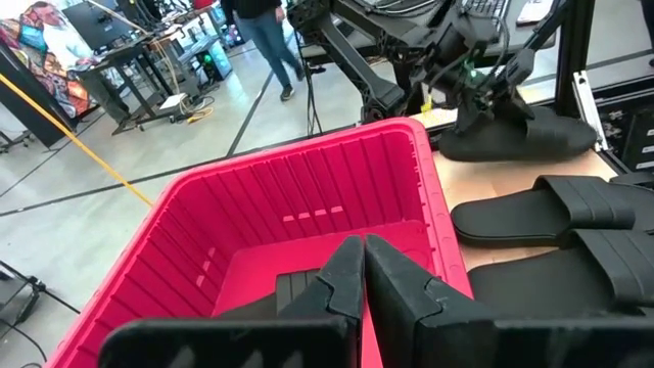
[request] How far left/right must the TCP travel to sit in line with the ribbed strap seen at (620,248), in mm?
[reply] 338mm right
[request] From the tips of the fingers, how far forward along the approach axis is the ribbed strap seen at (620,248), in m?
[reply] ~0.249m
